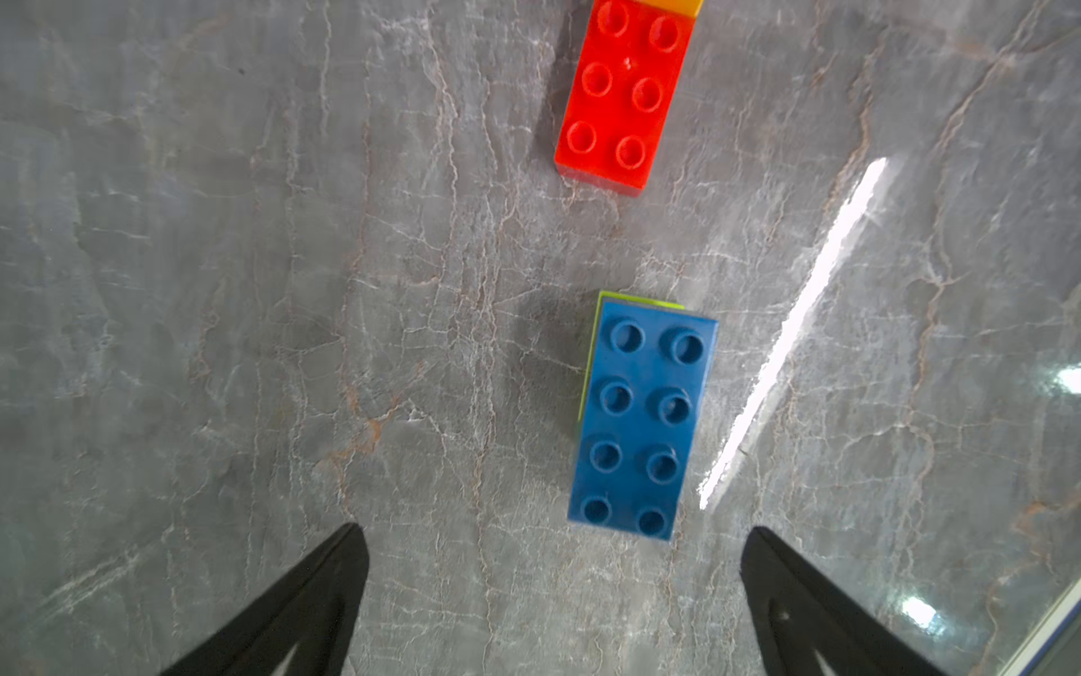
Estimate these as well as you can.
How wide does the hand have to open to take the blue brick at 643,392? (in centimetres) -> about 3.1 centimetres
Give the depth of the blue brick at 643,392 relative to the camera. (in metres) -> about 0.104 metres
